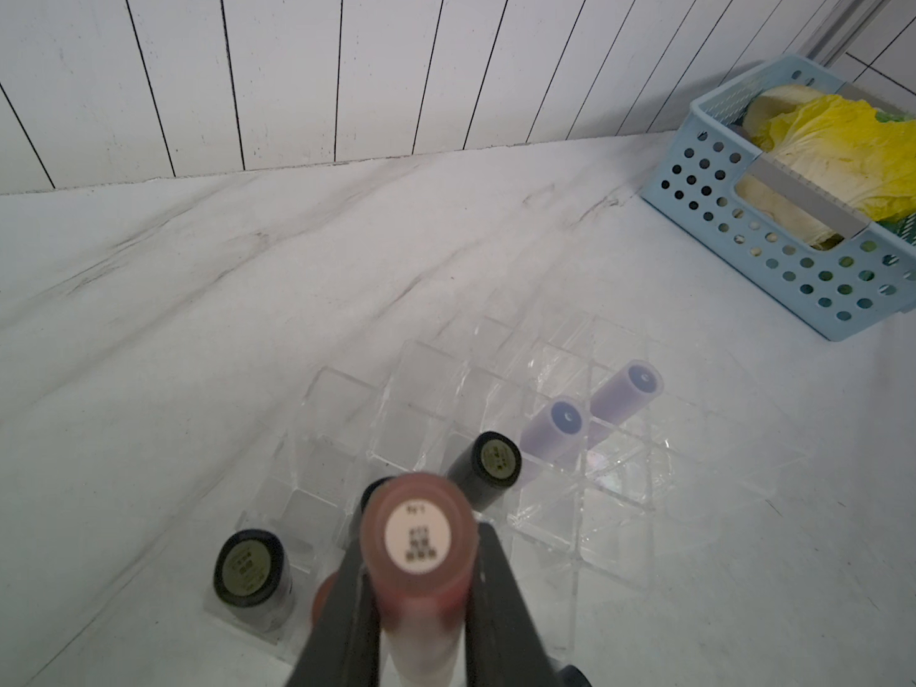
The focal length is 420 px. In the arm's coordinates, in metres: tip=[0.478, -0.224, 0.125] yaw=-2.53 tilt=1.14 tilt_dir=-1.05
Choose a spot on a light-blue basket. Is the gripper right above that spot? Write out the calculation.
Light-blue basket: at (896, 267)
Where the gripper would land: (397, 553)
Offset right in the image ≈ 0.345 m
Offset up in the image ≈ 0.176 m
Image right, in the arm's axes = (cos(yaw), sin(yaw)) = (cos(-2.53), sin(-2.53)) = (-0.819, -0.574)
Image up, in the arm's axes = (-sin(yaw), cos(yaw)) = (0.574, -0.819)
Move = offset right × image right + offset up × image up = 0.345 × (-0.819, -0.574) + 0.176 × (0.574, -0.819) = (-0.182, -0.342) m
Target = tip + move = (0.478, -0.224) + (-0.182, -0.342) = (0.296, -0.566) m
Length of the move = √((-0.182)² + (-0.342)²) = 0.387 m
Lined up (within 0.02 m)? 0.387 ≥ 0.02, so no
